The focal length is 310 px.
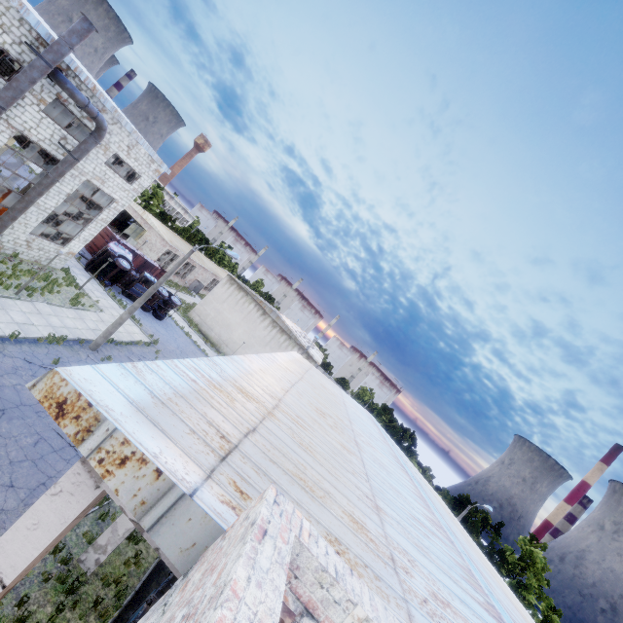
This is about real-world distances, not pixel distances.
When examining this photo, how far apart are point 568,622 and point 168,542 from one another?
414 ft

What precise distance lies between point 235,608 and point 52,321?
876 inches

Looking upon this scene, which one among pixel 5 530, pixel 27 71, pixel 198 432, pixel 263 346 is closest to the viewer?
pixel 198 432

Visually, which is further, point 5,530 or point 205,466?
point 5,530

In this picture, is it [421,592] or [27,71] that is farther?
[27,71]

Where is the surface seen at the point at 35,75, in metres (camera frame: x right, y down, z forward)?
(-12.19, -10.43, 13.76)

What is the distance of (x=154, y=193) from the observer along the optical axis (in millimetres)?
58500

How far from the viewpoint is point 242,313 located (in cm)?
4038

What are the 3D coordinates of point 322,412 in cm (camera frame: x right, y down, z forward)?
(35, 318, 984)

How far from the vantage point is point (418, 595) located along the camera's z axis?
3.84 m

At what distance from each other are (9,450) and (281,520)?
13.6m

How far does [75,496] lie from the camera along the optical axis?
3008mm

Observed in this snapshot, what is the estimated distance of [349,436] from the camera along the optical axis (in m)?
9.55

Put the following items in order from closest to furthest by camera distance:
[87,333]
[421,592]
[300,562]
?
[300,562], [421,592], [87,333]

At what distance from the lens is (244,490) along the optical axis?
3.15 m

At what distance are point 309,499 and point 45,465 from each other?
486 inches

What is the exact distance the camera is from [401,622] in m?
3.10

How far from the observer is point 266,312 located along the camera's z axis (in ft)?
132

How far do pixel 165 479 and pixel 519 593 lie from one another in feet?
139

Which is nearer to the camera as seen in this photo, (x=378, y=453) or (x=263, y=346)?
(x=378, y=453)

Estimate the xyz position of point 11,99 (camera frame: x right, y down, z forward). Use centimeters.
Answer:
(-1325, -934, 1374)

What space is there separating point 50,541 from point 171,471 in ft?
5.24

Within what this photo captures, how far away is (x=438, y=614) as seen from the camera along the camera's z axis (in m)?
3.78
